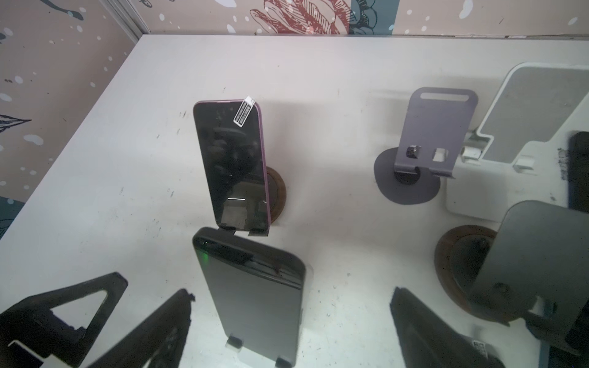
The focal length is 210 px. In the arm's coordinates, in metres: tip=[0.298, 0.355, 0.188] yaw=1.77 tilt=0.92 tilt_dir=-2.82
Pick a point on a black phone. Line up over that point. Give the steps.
Black phone: pixel (251, 299)
Spot straight below the gripper: (300, 297)
Gap right in the picture ≈ -0.036 m
Gap up in the picture ≈ -0.003 m
Picture right, in the arm's axes = (cos(yaw), sin(yaw)) = (cos(1.77), sin(1.77)) = (-0.198, 0.980)
Picture up, in the arm's axes = (-sin(yaw), cos(yaw)) = (-0.980, -0.198)
Move = gap right × picture right + gap up × picture up = -0.036 × (-0.198, 0.980) + (-0.003) × (-0.980, -0.198) = (0.010, -0.035) m
New position = tip + move = (0.298, 0.355) + (0.010, -0.035) = (0.308, 0.320) m
Distance to move = √(0.010² + (-0.035)²) = 0.036 m
Lined up before moving (within 0.02 m)? 0.036 ≥ 0.02, so no
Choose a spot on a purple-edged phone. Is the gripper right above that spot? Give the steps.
Purple-edged phone: pixel (231, 165)
Spot straight below the gripper: (300, 297)
Gap right in the picture ≈ -0.084 m
Gap up in the picture ≈ 0.117 m
Picture right, in the arm's axes = (cos(yaw), sin(yaw)) = (cos(1.77), sin(1.77)) = (-0.198, 0.980)
Picture up, in the arm's axes = (-sin(yaw), cos(yaw)) = (-0.980, -0.198)
Move = gap right × picture right + gap up × picture up = -0.084 × (-0.198, 0.980) + 0.117 × (-0.980, -0.198) = (-0.098, -0.105) m
New position = tip + move = (0.298, 0.355) + (-0.098, -0.105) = (0.200, 0.250) m
Distance to move = √((-0.098)² + (-0.105)²) = 0.144 m
Lined up (within 0.02 m)? 0.144 ≥ 0.02, so no
